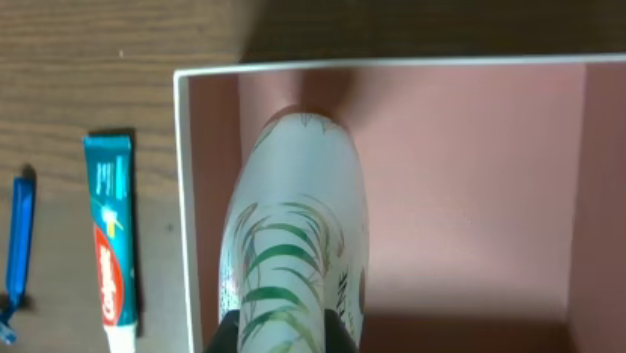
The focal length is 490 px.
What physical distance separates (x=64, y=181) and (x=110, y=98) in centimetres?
6.7

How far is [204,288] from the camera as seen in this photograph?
8.72 inches

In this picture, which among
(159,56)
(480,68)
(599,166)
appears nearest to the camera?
(599,166)

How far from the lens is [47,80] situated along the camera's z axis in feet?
0.989

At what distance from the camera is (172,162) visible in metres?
0.301

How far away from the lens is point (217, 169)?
244 millimetres

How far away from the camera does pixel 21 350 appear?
346 mm

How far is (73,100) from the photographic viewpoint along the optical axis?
0.992 ft

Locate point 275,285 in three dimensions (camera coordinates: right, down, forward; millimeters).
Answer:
(-7, 20, 88)

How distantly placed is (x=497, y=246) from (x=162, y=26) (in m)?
0.234

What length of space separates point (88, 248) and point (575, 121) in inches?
12.01

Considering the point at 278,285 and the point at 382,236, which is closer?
the point at 278,285

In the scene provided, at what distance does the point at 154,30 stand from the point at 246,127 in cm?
8.1

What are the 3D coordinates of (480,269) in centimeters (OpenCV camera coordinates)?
(9.6, 5.3, 29.0)

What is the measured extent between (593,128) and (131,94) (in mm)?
257

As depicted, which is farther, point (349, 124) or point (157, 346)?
point (157, 346)

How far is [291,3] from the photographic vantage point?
0.900 feet

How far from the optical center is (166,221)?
0.310m

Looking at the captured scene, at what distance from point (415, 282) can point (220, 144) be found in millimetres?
142

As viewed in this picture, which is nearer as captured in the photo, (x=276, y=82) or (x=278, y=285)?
(x=278, y=285)

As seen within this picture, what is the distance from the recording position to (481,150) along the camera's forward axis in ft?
0.906

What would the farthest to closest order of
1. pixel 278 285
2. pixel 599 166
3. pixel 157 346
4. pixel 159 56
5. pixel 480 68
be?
pixel 157 346, pixel 159 56, pixel 480 68, pixel 599 166, pixel 278 285

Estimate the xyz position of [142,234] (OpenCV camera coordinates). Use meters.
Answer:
(-0.112, 0.038, 0.314)
